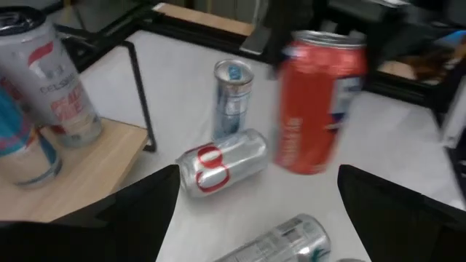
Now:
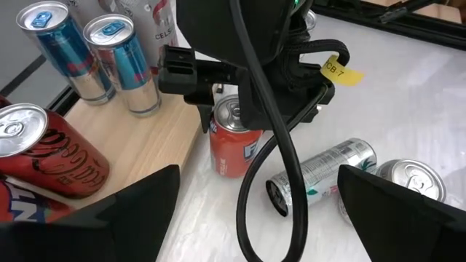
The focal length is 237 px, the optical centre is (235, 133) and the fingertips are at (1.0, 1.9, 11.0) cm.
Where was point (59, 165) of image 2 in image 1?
out of view
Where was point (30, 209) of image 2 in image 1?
out of view
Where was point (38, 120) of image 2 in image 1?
out of view
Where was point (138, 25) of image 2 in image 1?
[12, 76]
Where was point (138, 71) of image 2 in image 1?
[7, 133]
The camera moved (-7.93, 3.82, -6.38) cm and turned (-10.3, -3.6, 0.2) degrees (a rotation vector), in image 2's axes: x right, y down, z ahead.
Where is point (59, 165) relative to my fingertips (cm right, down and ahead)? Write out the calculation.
Same point in image 1: out of view, so can't triangulate
Depth by eye: about 21.8 cm
Right of the camera: about -16.4 cm
Down from the camera: about 3.0 cm
From the fingertips = (right, down, depth) - fingertips = (-16.4, 3.0, 21.8) - (1.0, 1.9, 11.0) = (-17.4, 1.1, 10.8) cm
If I closed now, would that point be between the fingertips? no
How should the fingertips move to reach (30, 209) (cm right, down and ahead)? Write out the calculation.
Same point in image 1: out of view, so can't triangulate
Depth by eye: about 20.0 cm
Right of the camera: about -17.5 cm
Down from the camera: about 6.5 cm
From the fingertips = (right, down, depth) - fingertips = (-17.5, 6.5, 20.0) - (1.0, 1.9, 11.0) = (-18.5, 4.6, 9.0) cm
If I closed now, would that point be between the fingertips? no
